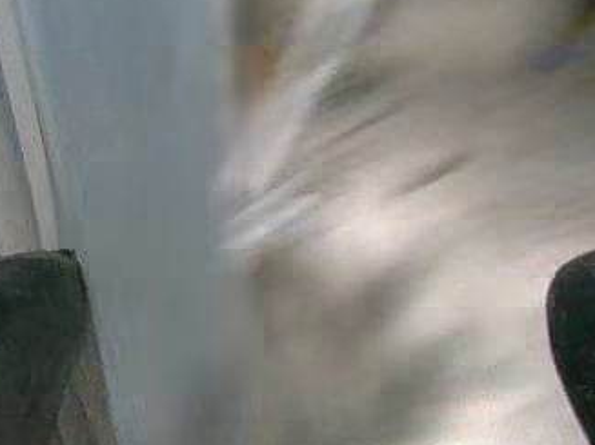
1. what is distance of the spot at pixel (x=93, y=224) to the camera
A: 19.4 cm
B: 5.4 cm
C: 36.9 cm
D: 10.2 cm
D: 10.2 cm
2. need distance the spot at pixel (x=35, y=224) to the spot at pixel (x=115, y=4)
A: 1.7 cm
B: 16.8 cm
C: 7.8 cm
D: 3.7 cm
D: 3.7 cm
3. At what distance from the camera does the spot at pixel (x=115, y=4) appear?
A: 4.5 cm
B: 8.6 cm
B: 8.6 cm
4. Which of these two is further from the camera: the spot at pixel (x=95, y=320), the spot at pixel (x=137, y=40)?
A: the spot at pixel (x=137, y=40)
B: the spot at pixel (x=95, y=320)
B: the spot at pixel (x=95, y=320)
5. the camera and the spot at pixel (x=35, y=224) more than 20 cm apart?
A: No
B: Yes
A: No
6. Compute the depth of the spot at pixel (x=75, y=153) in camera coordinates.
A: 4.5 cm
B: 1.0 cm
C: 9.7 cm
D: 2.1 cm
C: 9.7 cm
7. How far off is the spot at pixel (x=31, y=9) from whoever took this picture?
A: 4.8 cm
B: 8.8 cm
B: 8.8 cm
